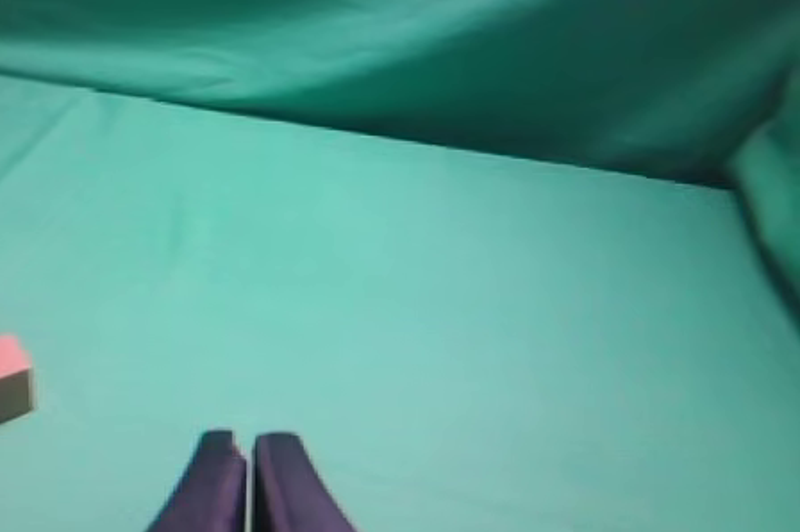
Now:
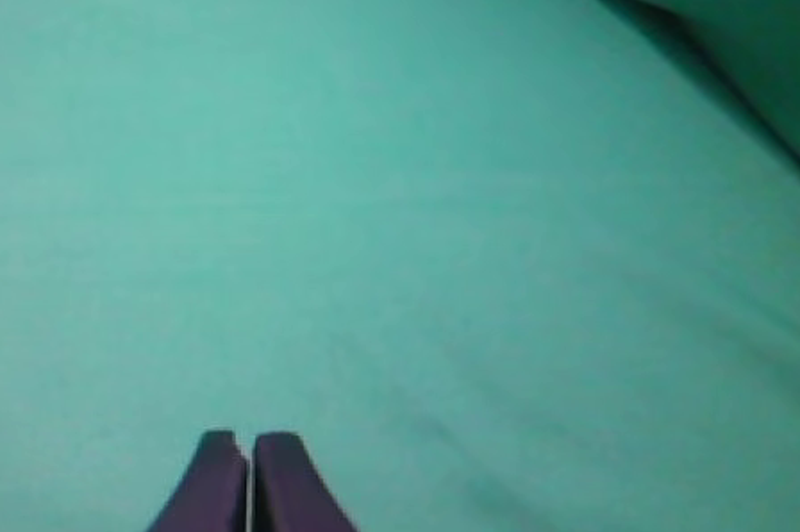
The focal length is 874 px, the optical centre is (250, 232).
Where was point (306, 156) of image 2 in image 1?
[482, 452]
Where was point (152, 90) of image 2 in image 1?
[353, 336]
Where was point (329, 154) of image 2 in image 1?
[504, 456]
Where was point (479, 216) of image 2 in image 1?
out of view
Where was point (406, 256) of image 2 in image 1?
out of view
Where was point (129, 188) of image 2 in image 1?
[320, 446]
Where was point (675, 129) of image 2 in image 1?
out of view
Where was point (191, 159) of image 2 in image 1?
[378, 428]
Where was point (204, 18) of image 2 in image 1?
[410, 261]
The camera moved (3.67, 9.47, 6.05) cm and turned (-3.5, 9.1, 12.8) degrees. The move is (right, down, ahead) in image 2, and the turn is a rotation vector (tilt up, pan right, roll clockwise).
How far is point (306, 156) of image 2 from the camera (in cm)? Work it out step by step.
In image 1: (482, 452)
Lens distortion: small
Corrected for the turn = (482, 452) rotated by (3.5, -9.1, -12.8) degrees = (372, 351)
Shift in y = 351 - 156 = 195 px
Pixels from centre = 351 - 232 = 119 px
Depth = (focal length × move down - pixels from centre × move ahead) / shift = (874 × 9.47 - 119 × 6.05) / 195 = (8276.78 - 719.95) / 195 = 7556.83 / 195 = 38.8 cm
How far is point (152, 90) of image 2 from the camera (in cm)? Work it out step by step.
In image 1: (353, 336)
Lens distortion: small
Corrected for the turn = (353, 336) rotated by (3.5, -9.1, -12.8) degrees = (229, 272)
Shift in y = 272 - 90 = 182 px
Pixels from centre = 272 - 232 = 40 px
Depth = (focal length × move down - pixels from centre × move ahead) / shift = (874 × 9.47 - 40 × 6.05) / 182 = (8276.78 - 242) / 182 = 8034.78 / 182 = 44.1 cm
